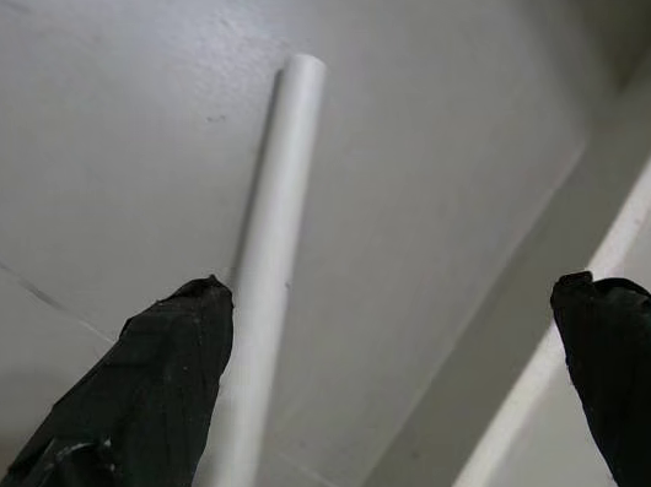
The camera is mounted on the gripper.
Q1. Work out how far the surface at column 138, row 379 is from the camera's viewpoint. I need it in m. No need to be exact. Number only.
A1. 0.07

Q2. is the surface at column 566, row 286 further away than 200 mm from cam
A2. No

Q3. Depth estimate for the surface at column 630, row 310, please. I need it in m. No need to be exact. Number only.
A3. 0.08

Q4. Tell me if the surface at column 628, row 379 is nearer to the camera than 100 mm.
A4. Yes

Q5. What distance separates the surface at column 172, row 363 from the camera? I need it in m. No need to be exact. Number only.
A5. 0.07

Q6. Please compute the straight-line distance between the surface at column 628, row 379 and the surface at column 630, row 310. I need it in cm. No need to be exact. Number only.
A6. 1

